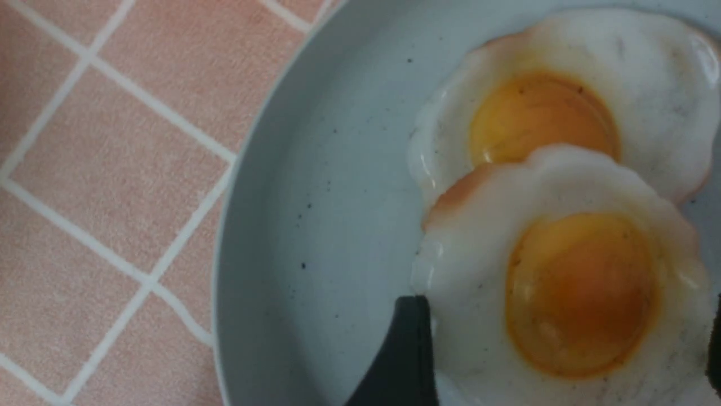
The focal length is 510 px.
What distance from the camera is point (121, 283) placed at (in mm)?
139

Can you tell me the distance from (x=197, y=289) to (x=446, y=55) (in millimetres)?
92

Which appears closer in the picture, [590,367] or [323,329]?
[590,367]

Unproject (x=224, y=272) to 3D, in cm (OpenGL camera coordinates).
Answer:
(-3.6, -1.5, -12.4)

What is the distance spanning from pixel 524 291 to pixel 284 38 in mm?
91

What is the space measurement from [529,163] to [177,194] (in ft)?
0.301

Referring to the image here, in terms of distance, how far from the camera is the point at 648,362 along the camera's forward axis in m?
0.114

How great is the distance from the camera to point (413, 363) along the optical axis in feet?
0.295

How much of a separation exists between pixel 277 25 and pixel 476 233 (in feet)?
0.260

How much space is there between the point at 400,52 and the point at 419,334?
7.5 centimetres

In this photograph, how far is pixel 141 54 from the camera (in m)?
0.139

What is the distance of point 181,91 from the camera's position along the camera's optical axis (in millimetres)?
139

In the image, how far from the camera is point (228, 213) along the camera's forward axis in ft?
0.403

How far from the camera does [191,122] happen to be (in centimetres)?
14.0

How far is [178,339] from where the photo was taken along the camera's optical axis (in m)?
0.140

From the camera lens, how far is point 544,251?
11.4 cm

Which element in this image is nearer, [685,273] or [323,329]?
[685,273]

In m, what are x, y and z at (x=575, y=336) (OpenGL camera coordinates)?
(0.045, -0.027, -0.113)

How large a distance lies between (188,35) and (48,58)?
0.038m

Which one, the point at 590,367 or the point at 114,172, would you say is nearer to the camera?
the point at 590,367

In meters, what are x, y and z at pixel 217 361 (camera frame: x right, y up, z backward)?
(-0.036, -0.035, -0.122)
